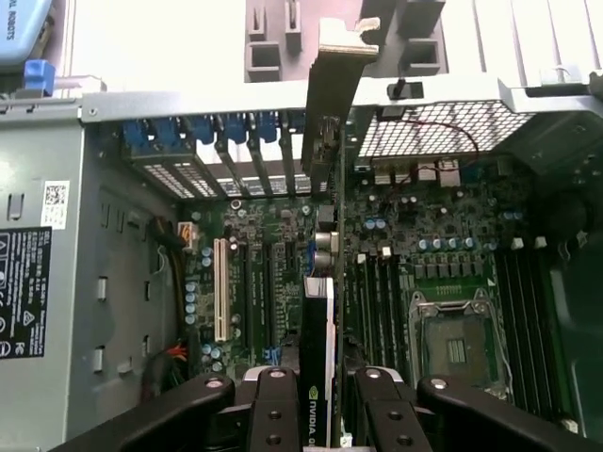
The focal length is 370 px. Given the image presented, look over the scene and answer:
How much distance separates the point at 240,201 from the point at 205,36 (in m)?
0.195

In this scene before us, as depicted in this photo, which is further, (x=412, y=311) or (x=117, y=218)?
(x=412, y=311)

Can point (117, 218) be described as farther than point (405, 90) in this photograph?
Yes

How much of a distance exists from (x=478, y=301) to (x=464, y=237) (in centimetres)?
5.7

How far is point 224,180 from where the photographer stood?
0.959 ft

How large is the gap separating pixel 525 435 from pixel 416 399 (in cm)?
2.7

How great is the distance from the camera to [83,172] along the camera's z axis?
7.76 inches

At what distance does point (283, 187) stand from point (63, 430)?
219 millimetres

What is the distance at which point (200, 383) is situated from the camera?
0.098 m

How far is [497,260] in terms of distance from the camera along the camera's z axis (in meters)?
0.327

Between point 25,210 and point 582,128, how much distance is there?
0.325 meters

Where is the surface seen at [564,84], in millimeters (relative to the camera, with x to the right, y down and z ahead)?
(153, -85, 213)

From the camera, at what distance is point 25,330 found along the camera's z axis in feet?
0.588

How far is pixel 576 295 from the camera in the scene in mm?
301

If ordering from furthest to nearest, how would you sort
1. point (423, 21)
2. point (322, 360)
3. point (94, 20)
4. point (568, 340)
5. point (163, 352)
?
point (94, 20) > point (423, 21) > point (568, 340) > point (163, 352) > point (322, 360)

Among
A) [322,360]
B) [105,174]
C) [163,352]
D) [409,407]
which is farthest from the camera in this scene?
[163,352]

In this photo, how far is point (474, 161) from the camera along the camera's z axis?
325mm

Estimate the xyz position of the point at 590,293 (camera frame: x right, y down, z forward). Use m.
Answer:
(0.225, 0.049, 0.284)

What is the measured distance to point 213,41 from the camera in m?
0.394

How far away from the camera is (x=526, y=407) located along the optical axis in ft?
0.988

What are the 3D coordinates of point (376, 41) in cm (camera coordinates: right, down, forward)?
(7.8, -19.5, 38.0)

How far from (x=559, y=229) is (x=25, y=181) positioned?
38.1 cm

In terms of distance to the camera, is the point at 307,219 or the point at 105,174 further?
the point at 307,219
